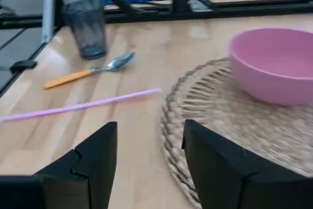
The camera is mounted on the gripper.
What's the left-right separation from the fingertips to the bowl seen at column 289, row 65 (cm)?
25.8 centimetres to the right
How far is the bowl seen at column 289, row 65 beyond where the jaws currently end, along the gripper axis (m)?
0.266 metres
